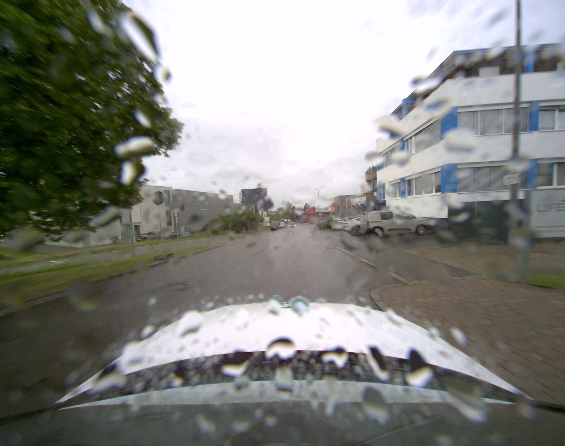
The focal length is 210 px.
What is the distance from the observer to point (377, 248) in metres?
9.57

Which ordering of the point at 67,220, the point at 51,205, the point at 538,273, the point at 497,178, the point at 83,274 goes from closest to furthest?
the point at 51,205 < the point at 538,273 < the point at 67,220 < the point at 83,274 < the point at 497,178

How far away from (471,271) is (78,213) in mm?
10077

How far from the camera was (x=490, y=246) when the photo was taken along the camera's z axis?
8549 mm

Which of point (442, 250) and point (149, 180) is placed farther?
point (442, 250)

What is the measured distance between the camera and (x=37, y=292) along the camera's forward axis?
15.6ft

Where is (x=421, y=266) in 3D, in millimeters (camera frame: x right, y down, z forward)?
(3931, 1286, 6163)

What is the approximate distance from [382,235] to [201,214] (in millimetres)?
37820

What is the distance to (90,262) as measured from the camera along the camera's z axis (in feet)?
30.8

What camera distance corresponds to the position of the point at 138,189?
638cm

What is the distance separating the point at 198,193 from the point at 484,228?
139 feet

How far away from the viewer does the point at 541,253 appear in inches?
279

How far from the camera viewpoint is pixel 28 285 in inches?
221

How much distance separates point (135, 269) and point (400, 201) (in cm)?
1884

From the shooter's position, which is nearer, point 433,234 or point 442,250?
point 442,250

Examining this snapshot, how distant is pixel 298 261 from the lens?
319 inches

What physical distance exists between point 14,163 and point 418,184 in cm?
2109

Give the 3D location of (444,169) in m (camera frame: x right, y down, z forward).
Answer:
(9.52, -3.08, 12.73)

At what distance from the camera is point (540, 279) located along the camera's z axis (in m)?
4.60

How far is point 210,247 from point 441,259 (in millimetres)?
11663

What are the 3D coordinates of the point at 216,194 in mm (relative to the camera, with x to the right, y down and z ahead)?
(-16076, -6121, 48660)

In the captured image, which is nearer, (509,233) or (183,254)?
(509,233)

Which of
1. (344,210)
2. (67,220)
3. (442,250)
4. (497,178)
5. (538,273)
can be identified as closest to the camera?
(538,273)
